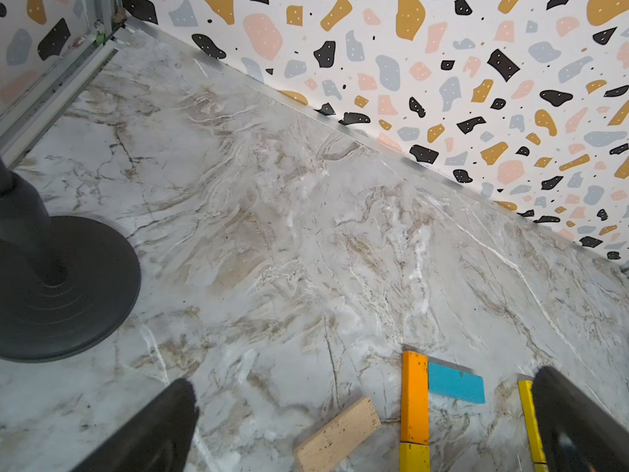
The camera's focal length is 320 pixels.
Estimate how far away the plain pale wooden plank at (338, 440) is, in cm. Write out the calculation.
Real size ≈ 3.4 cm
Edge pixels: (326, 425), (349, 454)
Size in the image = √((349 − 326)² + (454 − 425)²) = 37 px
Distance = focal length × real size / size in the image = 320 × 3.4 / 37 = 29.4 cm
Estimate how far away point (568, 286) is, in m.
0.652
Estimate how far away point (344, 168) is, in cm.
50.5
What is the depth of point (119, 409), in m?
0.260
